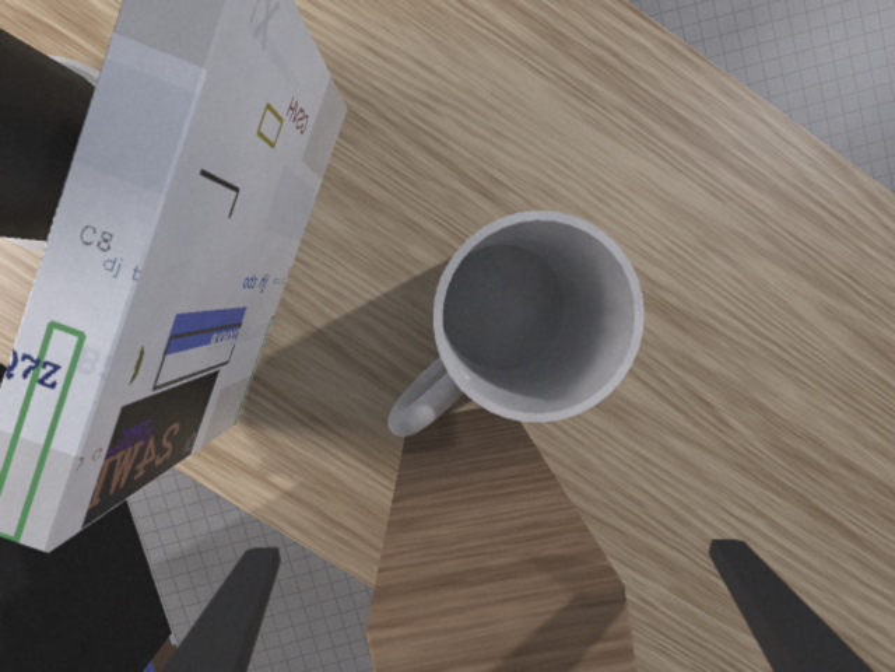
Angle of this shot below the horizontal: 85°
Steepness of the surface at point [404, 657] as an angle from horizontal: 0°
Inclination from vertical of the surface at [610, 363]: 0°
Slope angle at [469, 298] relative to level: 0°
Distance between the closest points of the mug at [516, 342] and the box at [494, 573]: 0.4 inches
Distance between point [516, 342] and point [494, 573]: 6.4 inches
